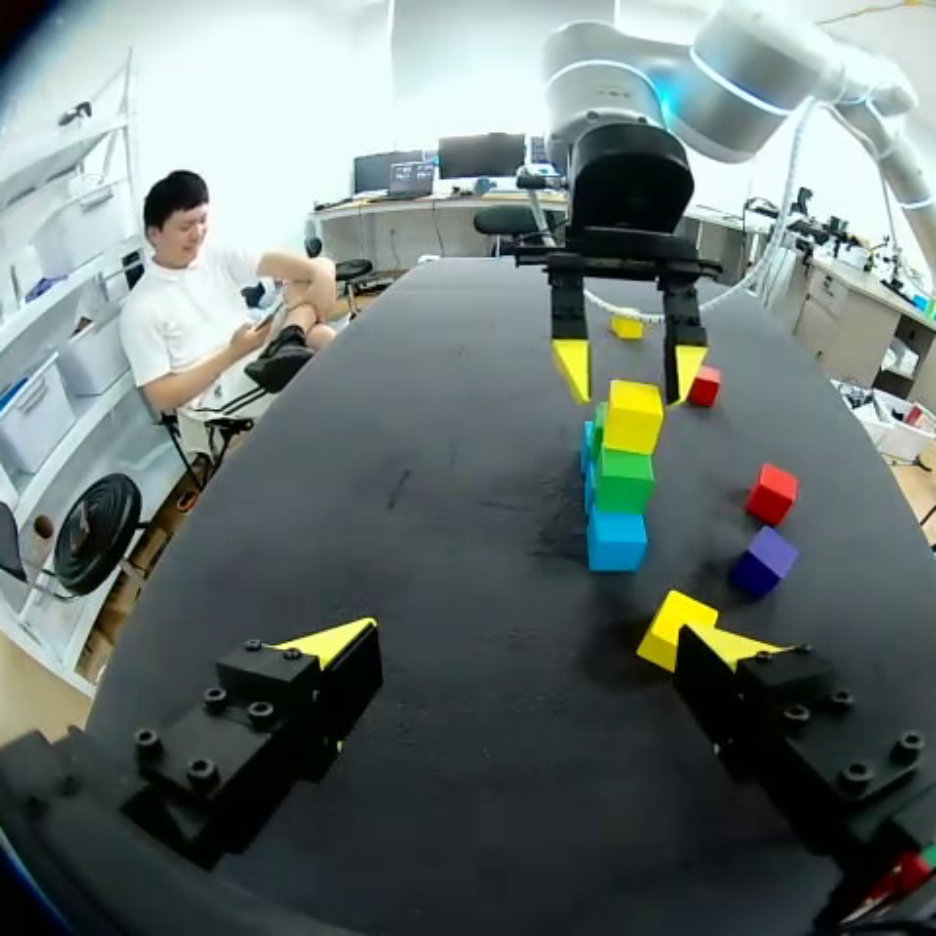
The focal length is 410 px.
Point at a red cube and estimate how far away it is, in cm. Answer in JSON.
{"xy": [773, 496], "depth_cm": 26.4}
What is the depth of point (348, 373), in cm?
41.2
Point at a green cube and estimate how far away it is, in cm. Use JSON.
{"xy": [626, 472], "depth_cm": 22.4}
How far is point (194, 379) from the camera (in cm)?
87.7
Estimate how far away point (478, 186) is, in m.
2.146
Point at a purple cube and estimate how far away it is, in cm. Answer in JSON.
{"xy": [769, 556], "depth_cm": 22.0}
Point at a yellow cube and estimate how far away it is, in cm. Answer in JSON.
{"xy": [634, 408], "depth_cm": 21.9}
